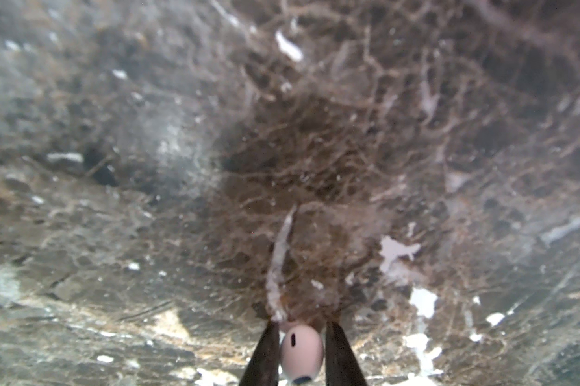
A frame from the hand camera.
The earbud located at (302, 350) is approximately 14 mm in width.
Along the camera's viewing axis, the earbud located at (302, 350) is 83 mm out.
